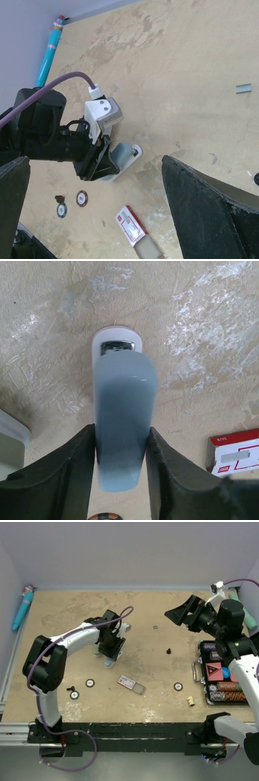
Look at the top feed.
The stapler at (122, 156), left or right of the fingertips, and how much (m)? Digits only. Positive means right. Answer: 0.054
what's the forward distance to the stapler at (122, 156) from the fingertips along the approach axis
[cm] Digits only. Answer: 20.2
